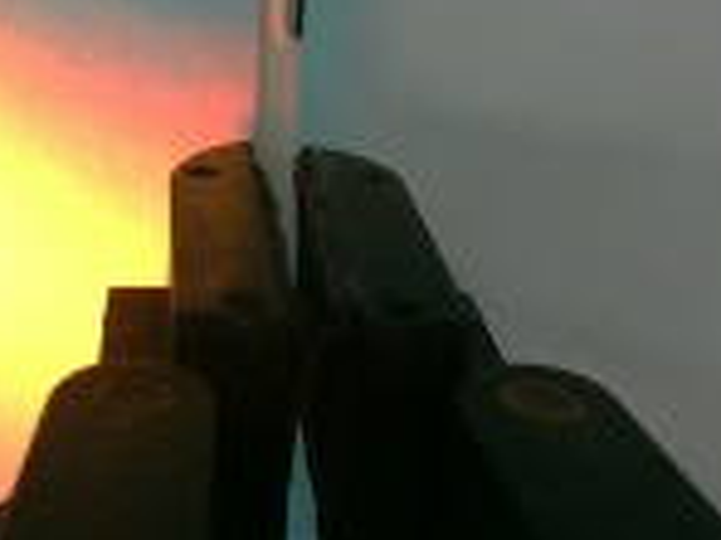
Measured from the camera, the spot at [382, 55] is 113 mm away.
Measured from the camera, the farther of the spot at [626, 187] and the spot at [358, 518] is the spot at [626, 187].
Of the spot at [280, 7] and the spot at [533, 274], the camera is farther from the spot at [533, 274].
The photo places the spot at [246, 299] at a depth of 75 mm.
The depth of the spot at [314, 158] is 95 mm.
The distance of the spot at [314, 158] from the spot at [280, 7] is about 14 mm.
